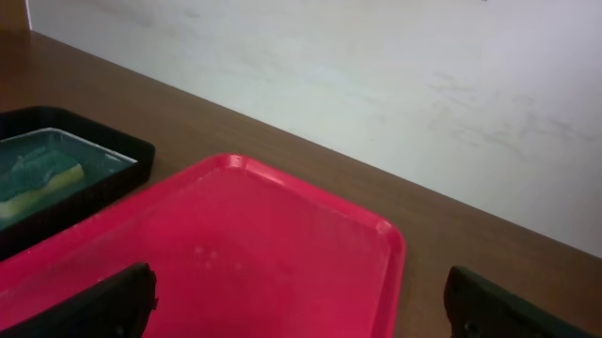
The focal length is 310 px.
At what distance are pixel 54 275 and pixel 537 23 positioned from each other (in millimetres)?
674

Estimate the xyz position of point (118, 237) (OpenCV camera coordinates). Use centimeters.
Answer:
(-18.3, 7.1, 30.9)

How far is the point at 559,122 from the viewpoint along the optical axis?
48.4 cm

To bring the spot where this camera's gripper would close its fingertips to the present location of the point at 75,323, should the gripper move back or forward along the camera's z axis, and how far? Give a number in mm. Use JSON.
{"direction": "back", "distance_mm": 31}

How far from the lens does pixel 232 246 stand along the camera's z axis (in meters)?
0.338

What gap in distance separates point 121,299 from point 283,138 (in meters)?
0.564

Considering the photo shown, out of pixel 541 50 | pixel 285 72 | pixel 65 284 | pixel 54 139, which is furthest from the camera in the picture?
pixel 285 72

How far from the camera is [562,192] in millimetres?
517

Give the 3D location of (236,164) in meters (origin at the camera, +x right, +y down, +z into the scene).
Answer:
(-0.097, -0.005, 0.481)

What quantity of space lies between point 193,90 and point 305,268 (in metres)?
0.551

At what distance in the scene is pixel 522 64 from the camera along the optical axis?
476 mm

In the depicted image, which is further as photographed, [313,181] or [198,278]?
[313,181]

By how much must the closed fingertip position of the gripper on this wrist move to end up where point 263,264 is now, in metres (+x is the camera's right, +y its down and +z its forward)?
(-0.037, 0.069, 0.233)

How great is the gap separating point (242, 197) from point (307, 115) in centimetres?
28.9

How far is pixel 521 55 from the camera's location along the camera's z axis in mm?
474

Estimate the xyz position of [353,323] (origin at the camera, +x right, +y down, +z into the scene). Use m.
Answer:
(0.053, 0.149, 0.291)

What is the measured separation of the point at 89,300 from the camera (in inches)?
2.68

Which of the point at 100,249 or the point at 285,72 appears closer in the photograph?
the point at 100,249

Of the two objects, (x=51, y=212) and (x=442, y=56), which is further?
(x=442, y=56)

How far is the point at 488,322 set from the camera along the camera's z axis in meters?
0.074

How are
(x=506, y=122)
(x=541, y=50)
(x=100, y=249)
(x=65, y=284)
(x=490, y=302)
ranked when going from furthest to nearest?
(x=506, y=122)
(x=541, y=50)
(x=100, y=249)
(x=65, y=284)
(x=490, y=302)

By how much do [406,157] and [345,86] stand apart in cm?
18.3

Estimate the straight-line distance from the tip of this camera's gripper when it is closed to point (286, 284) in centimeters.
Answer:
23.3

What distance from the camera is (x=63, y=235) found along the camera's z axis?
0.273 m

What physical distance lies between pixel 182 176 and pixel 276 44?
35.3cm

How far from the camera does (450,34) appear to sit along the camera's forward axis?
50.0cm

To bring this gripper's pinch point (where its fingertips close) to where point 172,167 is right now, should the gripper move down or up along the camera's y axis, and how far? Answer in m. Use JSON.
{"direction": "up", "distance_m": 0.035}
